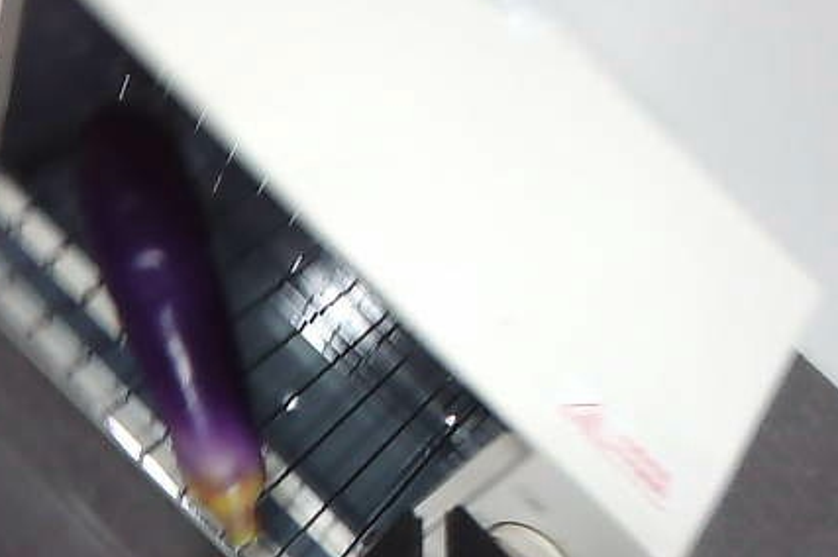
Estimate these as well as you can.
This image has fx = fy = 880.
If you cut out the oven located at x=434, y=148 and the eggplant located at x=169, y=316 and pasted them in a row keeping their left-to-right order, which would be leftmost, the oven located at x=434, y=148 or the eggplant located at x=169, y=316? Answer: the eggplant
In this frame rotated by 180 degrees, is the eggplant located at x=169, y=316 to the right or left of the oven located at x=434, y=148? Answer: right
